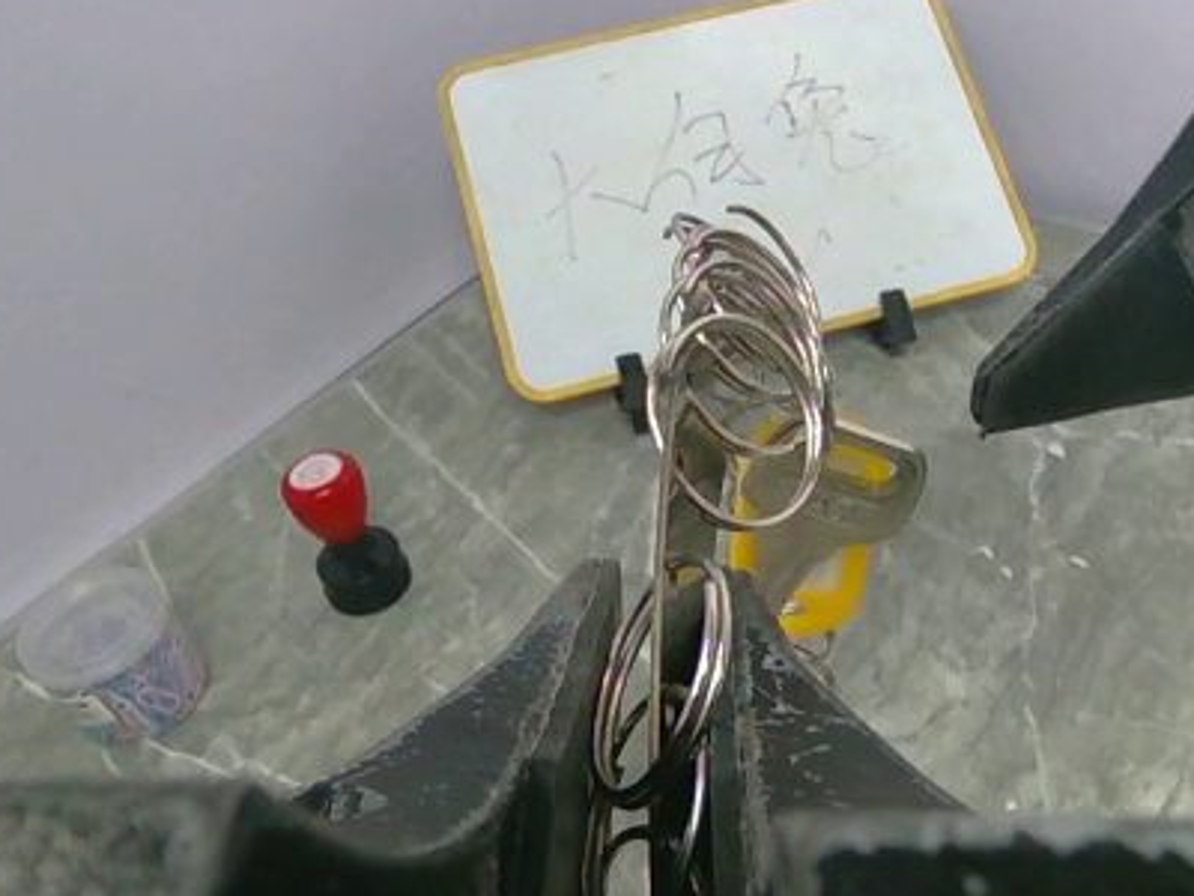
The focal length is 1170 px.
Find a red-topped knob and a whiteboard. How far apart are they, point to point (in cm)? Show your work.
Red-topped knob: at (326, 494), depth ≈ 50.9 cm
Whiteboard: at (819, 106), depth ≈ 67.1 cm
Difference across the image ≈ 31.6 cm
Depth difference = 67.1 − 50.9 = 16.2 cm
Straight-line distance = √(difference across the image² + depth difference²) = √(31.6² + 16.2²) = 35.5 cm
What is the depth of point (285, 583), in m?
0.572
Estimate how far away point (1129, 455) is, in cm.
56.4
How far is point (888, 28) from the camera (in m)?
0.686
